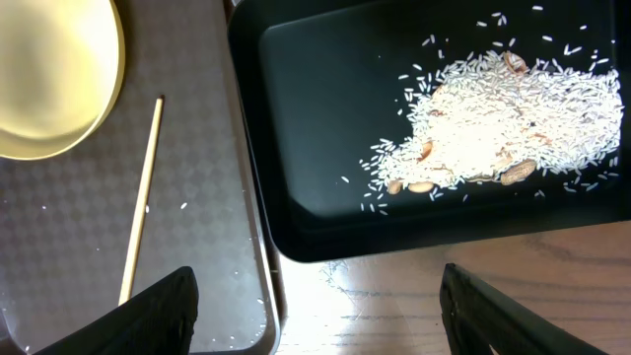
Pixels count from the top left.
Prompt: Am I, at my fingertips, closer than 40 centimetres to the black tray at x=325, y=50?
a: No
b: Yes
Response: b

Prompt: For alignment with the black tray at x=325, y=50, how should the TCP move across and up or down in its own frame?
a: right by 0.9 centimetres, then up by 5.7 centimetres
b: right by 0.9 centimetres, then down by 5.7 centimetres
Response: a

